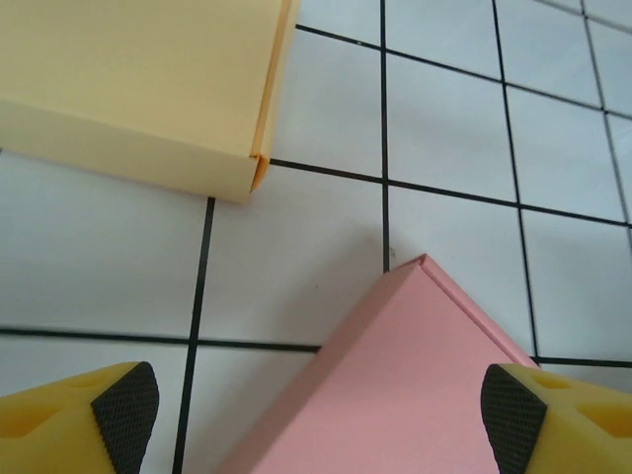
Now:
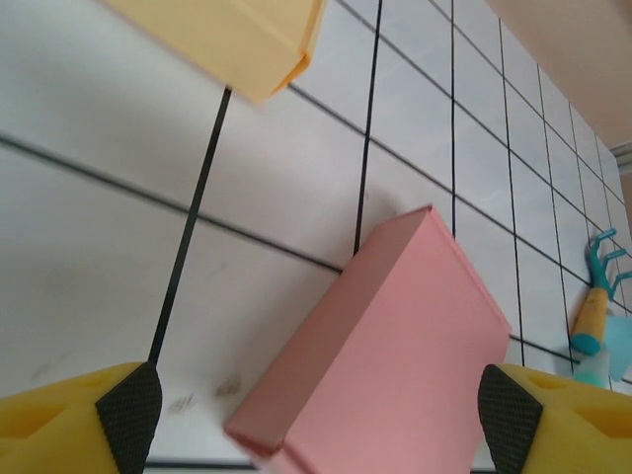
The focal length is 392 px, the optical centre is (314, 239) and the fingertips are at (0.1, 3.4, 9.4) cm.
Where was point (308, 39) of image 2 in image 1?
[261, 138]
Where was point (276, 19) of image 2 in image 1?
[218, 133]
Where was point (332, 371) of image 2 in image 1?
out of view
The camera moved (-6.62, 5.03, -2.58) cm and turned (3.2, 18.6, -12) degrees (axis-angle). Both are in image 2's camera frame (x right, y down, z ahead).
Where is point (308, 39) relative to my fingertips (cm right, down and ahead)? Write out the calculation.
Same point in image 1: (261, 138)
Lens distortion: small
Corrected for the turn = (261, 138) rotated by (-3.2, -18.6, 12) degrees = (146, 129)
Parallax in x = 146 − 308 = -162 px
Pixels from centre = 146 − 314 = -168 px
Depth = (focal length × move right − pixels from centre × move ahead) ÷ parallax = (392 × (-6.62) − (-168) × (-2.58)) ÷ (-162) = (-2595.04 − 433.44) ÷ (-162) = -3028.48 ÷ (-162) = 18.7 cm
Right of the camera = (x − centre x) × depth ÷ focal length = (308 − 314) × 18.7 ÷ 392 = -0.3 cm
Down from the camera = (y − centre y) × depth ÷ focal length = (39 − 239) × 18.7 ÷ 392 = -9.5 cm
Offset = (right, down, depth) − fingertips = (-0.3, -9.5, 18.7) − (0.1, 3.4, 9.4) = (-0.4, -12.9, 9.3) cm
Would the fingertips close on that exact spot? no
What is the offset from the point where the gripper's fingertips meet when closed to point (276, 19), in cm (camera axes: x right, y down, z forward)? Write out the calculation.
Same point in image 1: (218, 133)
Lens distortion: small
Corrected for the turn = (218, 133) rotated by (-3.2, -18.6, 12) degrees = (96, 109)
Parallax in x = 96 − 276 = -180 px
Pixels from centre = 96 − 314 = -218 px
Depth = (focal length × move right − pixels from centre × move ahead) ÷ parallax = (392 × (-6.62) − (-218) × (-2.58)) ÷ (-180) = (-2595.04 − 562.44) ÷ (-180) = -3157.48 ÷ (-180) = 17.5 cm
Right of the camera = (x − centre x) × depth ÷ focal length = (276 − 314) × 17.5 ÷ 392 = -1.7 cm
Down from the camera = (y − centre y) × depth ÷ focal length = (19 − 239) × 17.5 ÷ 392 = -9.8 cm
Offset = (right, down, depth) − fingertips = (-1.7, -9.8, 17.5) − (0.1, 3.4, 9.4) = (-1.8, -13.2, 8.1) cm
Would the fingertips close on that exact spot? no
